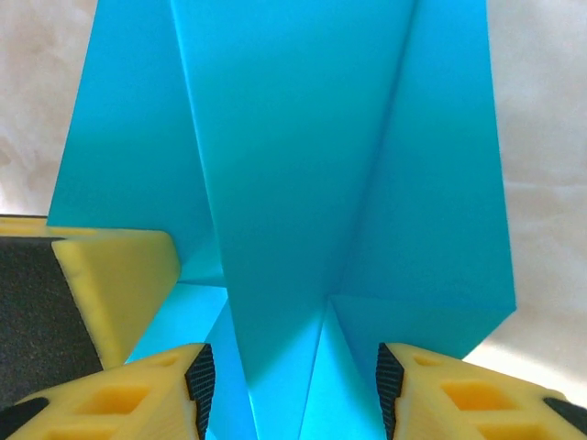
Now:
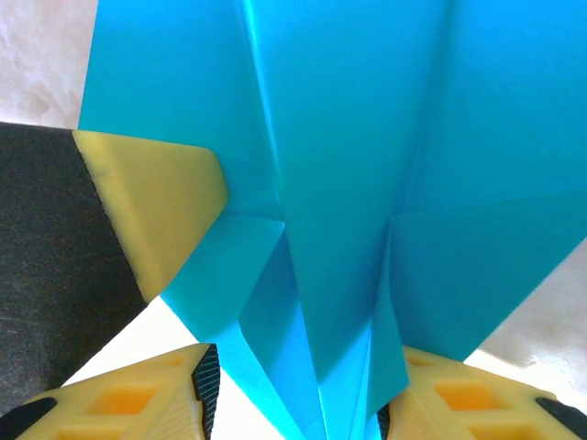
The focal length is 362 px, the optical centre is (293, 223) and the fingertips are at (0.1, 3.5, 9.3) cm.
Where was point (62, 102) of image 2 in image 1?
[25, 158]
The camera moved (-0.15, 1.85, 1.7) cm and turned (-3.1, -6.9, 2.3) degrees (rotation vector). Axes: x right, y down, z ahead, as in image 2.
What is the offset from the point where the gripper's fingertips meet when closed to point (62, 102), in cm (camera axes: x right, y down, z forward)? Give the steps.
Match in image 1: (25, 158)
Lens distortion: small
With the camera's turn undone = (25, 158) rotated by (3.1, 6.9, -2.3) degrees = (83, 153)
Shift in y = 153 − 102 = 51 px
Pixels from centre = 153 − 223 = -70 px
Depth = (focal length × move down − pixels from centre × move ahead) ÷ shift = (362 × 1.85 − (-70) × 1.7) ÷ 51 = (669.7 − (-119)) ÷ 51 = 788.7 ÷ 51 = 15.5 cm
Right of the camera ≈ -10.0 cm
Down from the camera ≈ -5.3 cm
Offset = (right, down, depth) − fingertips = (-10.0, -5.3, 15.5) − (0.1, 3.5, 9.3) = (-10.1, -8.8, 6.2) cm
Between the fingers? no
